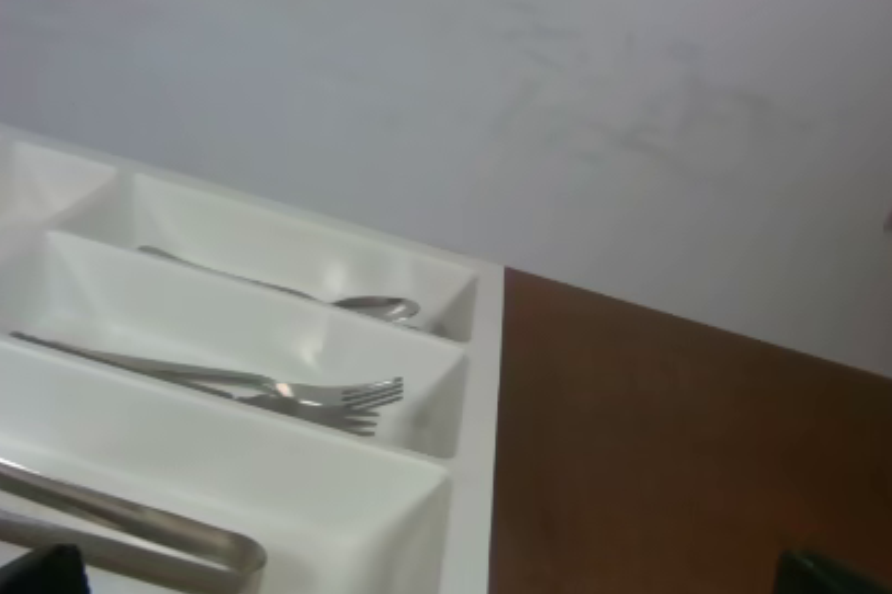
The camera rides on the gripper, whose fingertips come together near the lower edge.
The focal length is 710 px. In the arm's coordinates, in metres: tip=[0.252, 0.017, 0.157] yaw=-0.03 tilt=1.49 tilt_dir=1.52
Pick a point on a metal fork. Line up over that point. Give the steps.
Metal fork: at (371, 395)
Going straight down, the gripper lands: below the image
Offset right in the image ≈ 0.010 m
Offset up in the image ≈ 0.256 m
Image right, in the arm's axes = (cos(yaw), sin(yaw)) = (cos(-0.03), sin(-0.03)) = (1.000, -0.030)
Image up, in the arm's axes = (-sin(yaw), cos(yaw)) = (0.030, 1.000)
Move = offset right · image right + offset up · image up = 0.010 · (1.000, -0.030) + 0.256 · (0.030, 1.000) = (0.018, 0.256) m
Target = tip + move = (0.252, 0.017) + (0.018, 0.256) = (0.270, 0.273) m
Distance to move = √(0.018² + 0.256²) = 0.257 m
Lined up already (within 0.02 m)? 0.257 ≥ 0.02, so no
